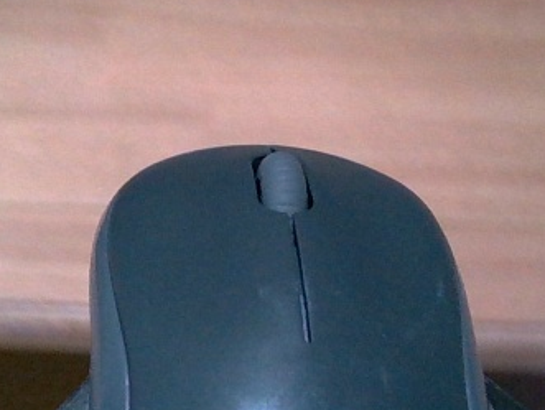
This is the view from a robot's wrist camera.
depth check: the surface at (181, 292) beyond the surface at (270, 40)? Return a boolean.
False

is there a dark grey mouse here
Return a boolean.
True

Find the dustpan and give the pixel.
I'd need a view that shows the dustpan, and this one doesn't.

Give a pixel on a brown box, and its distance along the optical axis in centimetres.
I can't see the brown box here.

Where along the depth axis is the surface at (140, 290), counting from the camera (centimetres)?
8.7 centimeters.

